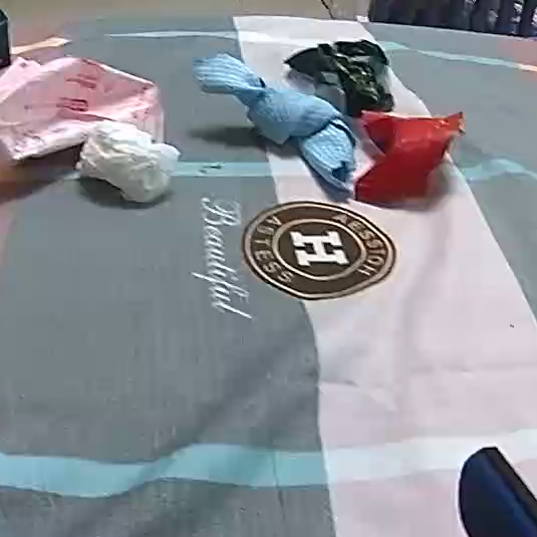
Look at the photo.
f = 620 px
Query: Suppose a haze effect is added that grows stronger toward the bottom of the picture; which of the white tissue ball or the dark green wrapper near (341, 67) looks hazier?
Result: the white tissue ball
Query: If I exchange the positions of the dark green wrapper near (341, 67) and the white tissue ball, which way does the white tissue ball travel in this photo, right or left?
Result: right
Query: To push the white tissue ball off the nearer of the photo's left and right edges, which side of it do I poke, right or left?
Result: right
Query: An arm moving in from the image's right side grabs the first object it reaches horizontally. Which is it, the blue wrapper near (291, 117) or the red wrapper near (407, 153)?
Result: the red wrapper
